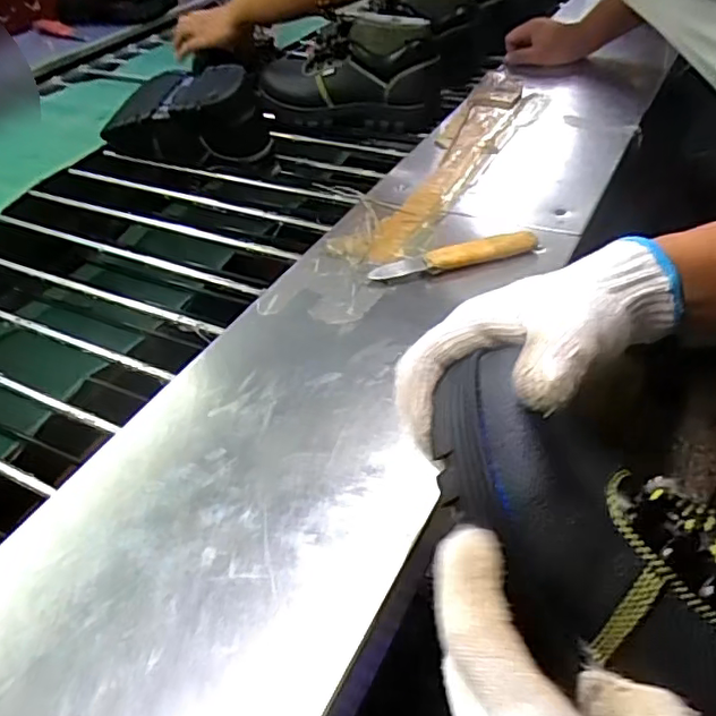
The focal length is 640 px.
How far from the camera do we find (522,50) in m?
0.99

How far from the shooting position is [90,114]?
1088 millimetres

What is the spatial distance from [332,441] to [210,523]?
0.10m

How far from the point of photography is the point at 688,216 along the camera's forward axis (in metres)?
0.79

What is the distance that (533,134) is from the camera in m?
0.82

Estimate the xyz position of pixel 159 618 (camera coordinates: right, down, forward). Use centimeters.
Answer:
(-11.3, 14.8, 35.1)

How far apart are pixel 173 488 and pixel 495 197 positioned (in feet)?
1.54

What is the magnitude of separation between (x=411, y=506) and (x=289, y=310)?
24.0cm

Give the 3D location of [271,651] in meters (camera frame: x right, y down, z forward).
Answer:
(-0.047, 0.158, 0.333)

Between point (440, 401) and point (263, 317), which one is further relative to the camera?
point (263, 317)

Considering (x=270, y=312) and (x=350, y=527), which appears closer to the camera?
(x=350, y=527)

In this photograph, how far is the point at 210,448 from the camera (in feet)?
1.47

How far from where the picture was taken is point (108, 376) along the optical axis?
1.20 meters

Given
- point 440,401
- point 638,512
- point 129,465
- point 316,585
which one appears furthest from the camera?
point 129,465

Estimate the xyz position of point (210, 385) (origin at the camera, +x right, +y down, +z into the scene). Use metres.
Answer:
(-0.117, 0.022, 0.498)

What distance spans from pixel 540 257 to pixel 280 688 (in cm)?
44.7

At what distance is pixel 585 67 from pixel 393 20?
1.070 ft

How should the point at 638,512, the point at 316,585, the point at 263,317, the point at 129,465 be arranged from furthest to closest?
the point at 263,317, the point at 129,465, the point at 316,585, the point at 638,512

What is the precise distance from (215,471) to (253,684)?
14.9 cm

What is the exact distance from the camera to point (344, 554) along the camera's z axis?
37.3 centimetres

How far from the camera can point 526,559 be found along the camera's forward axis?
0.27 metres

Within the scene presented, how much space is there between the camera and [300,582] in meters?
0.36
